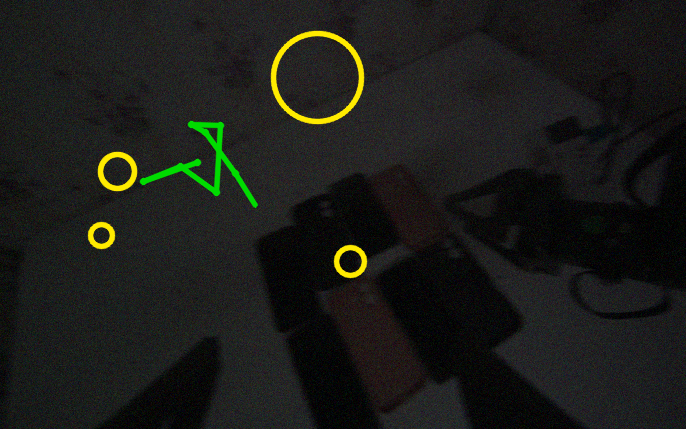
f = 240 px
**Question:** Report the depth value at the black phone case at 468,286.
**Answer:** 35.0 centimeters

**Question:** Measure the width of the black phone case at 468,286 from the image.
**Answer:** 7.5 centimeters

